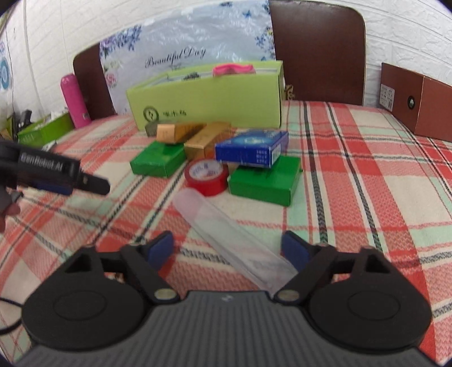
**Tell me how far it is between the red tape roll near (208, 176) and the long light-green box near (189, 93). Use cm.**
17.4 cm

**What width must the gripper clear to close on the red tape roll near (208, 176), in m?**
0.043 m

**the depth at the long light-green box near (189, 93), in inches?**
12.1 in

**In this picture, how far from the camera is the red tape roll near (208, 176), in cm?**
20.8 cm

